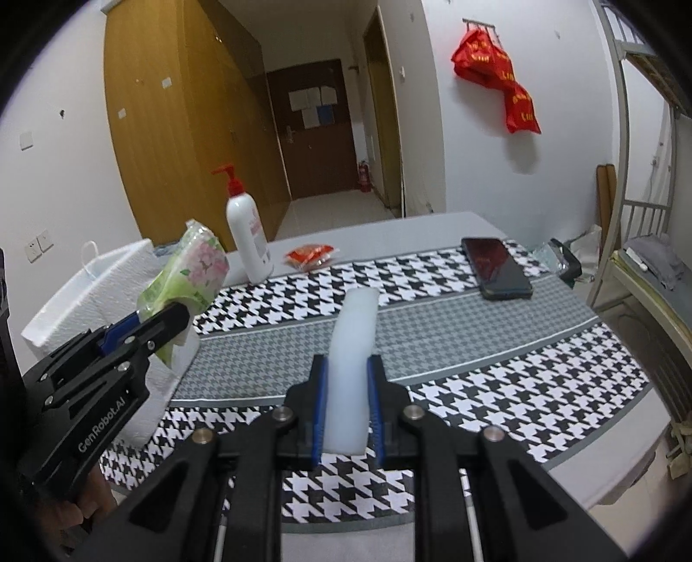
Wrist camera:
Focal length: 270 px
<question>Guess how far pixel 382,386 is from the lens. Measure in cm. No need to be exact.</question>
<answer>It's 10 centimetres away.</answer>
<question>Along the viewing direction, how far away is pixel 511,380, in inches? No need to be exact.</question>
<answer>Close to 8 inches.</answer>
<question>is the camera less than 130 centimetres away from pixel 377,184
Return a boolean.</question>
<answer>false</answer>
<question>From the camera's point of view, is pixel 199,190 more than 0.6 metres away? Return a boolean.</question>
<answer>true</answer>
